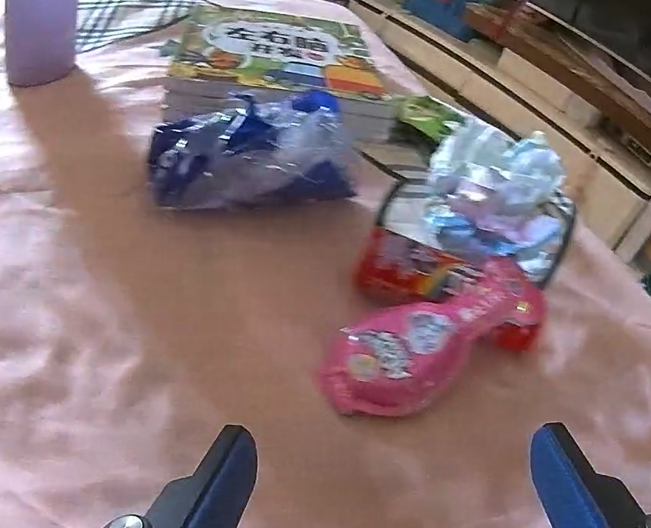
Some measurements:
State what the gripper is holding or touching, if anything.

The gripper is open and isn't holding anything.

If I drew a straight line from the red packet seen at [411, 269] to the blue bag seen at [248, 157], how long would it be? Use centimeters. Tell me briefly.

9.6 cm

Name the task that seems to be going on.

Probably picking up wrappers from a table.

The point at [36, 122] and the picture book seen at [271, 56]: which one is nearer to the camera? Tell me briefly.

That's the point at [36, 122].

Which is further into the scene, the point at [38, 94] or the red packet seen at [411, 269]? Tell me briefly.

It would be the point at [38, 94].

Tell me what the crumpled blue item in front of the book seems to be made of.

It seems to be made of thin, shiny plastic film.

